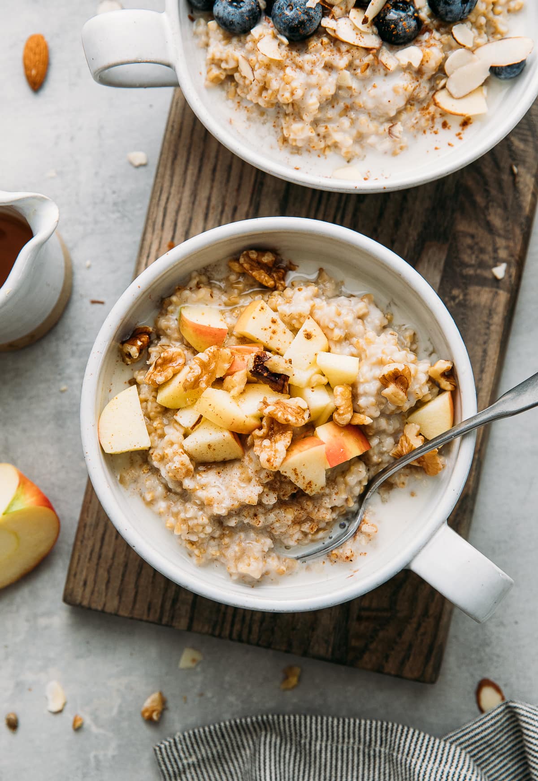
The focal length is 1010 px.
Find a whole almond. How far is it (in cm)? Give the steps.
Pixel: (35, 61)
Edges: (34, 91), (36, 34)
Size in the image = √((36 − 34)² + (91 − 34)²) = 57 px
Real size ≈ 2.5 cm
Depth = focal length × real size ÷ size in the image = 1010 × 2.5 ÷ 57 = 44.3 cm
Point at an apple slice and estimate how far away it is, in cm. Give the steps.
Pixel: (123, 424)
Edges: (121, 452), (127, 388)
Size in the image = √((127 − 121)² + (452 − 388)²) = 64 px
Real size ≈ 2.3 cm
Depth = focal length × real size ÷ size in the image = 1010 × 2.3 ÷ 64 = 36.3 cm
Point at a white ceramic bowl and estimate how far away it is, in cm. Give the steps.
Pixel: (393, 539)
Edges: (166, 254), (475, 617)
Size in the image = √((475 − 166)² + (617 − 254)²) = 477 px
Real size ≈ 17.2 cm
Depth = focal length × real size ÷ size in the image = 1010 × 17.2 ÷ 477 = 36.4 cm
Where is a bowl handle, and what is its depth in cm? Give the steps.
Pixel: (462, 574)
Edges: (426, 544), (499, 604)
Size in the image = √((499 − 426)² + (604 − 544)²) = 94 px
Real size ≈ 3.2 cm
Depth = focal length × real size ÷ size in the image = 1010 × 3.2 ÷ 94 = 34.4 cm
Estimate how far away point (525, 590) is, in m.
0.452
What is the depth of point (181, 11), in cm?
39.3
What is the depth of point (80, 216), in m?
0.451
